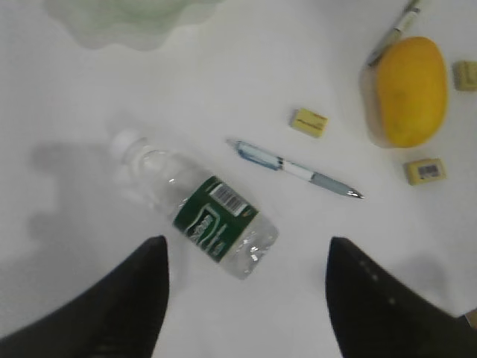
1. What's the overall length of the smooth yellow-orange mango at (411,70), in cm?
Approximately 11.0 cm.
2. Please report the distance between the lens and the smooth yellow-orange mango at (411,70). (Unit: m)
Approximately 0.353 m.
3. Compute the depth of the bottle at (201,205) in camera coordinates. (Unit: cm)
Approximately 30.9 cm.
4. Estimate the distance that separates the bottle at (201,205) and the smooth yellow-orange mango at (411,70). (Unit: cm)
Approximately 23.7 cm.
